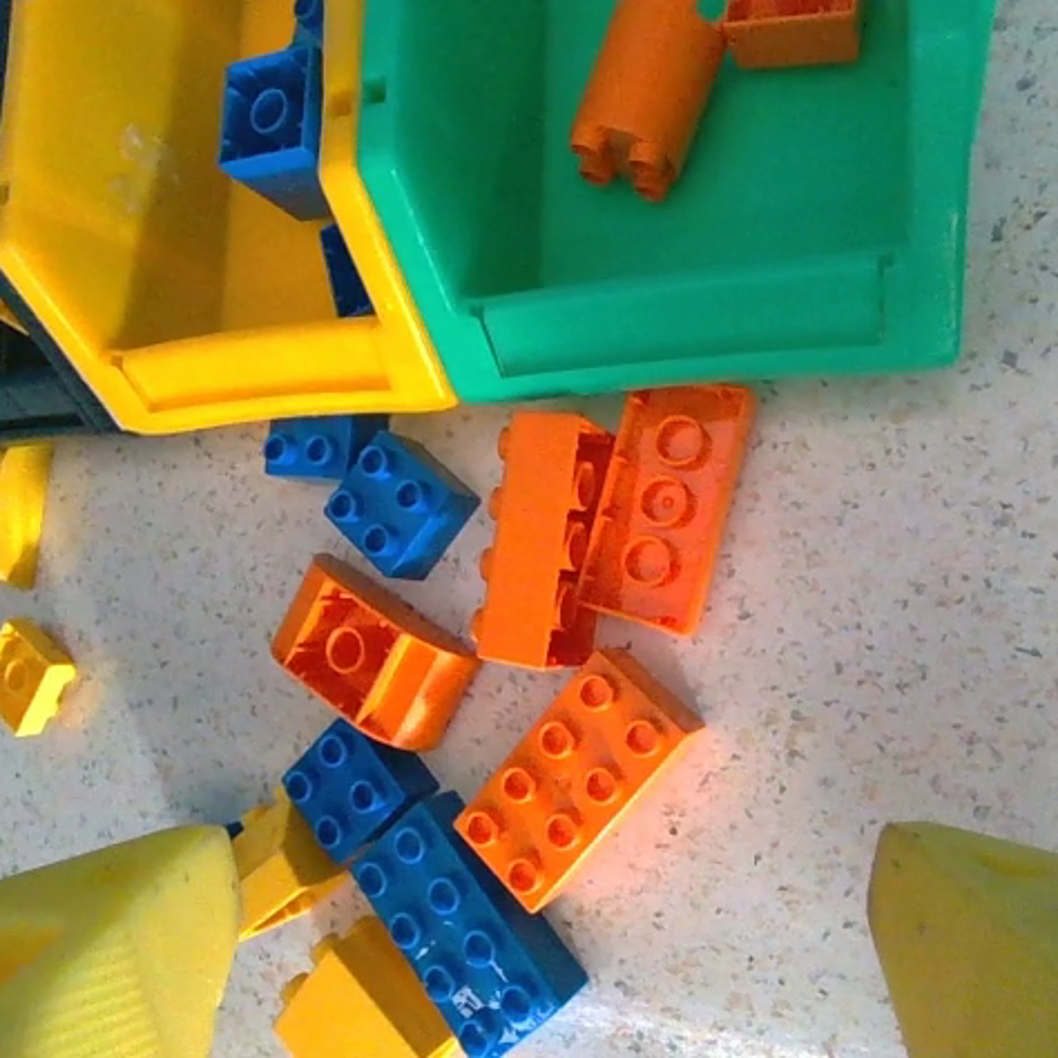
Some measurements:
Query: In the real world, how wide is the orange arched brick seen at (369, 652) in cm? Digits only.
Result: 3.6
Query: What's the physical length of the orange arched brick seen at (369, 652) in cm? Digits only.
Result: 5.8
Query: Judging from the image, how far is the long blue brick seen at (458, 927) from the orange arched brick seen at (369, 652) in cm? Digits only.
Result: 7.7
